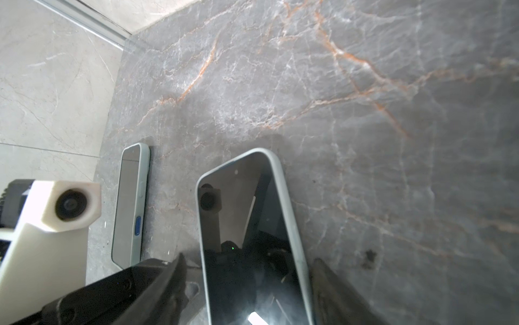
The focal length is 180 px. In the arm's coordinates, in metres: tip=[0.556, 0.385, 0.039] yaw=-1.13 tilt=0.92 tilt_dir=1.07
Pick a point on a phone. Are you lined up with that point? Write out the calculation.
Phone: pixel (256, 280)
Going straight down, the gripper lands at: (258, 261)
Gap right in the picture ≈ -0.002 m
Gap up in the picture ≈ -0.010 m
Picture right, in the arm's axes = (cos(yaw), sin(yaw)) = (cos(-1.13), sin(-1.13)) = (0.427, -0.904)
Picture up, in the arm's axes = (-sin(yaw), cos(yaw)) = (0.904, 0.427)
Move = gap right × picture right + gap up × picture up = -0.002 × (0.427, -0.904) + (-0.010) × (0.904, 0.427) = (-0.010, -0.002) m
New position = tip + move = (0.556, 0.385) + (-0.010, -0.002) = (0.546, 0.383) m
Length of the move = √((-0.010)² + (-0.002)²) = 0.010 m
Lined up (within 0.02 m)? 0.010 < 0.02, so yes
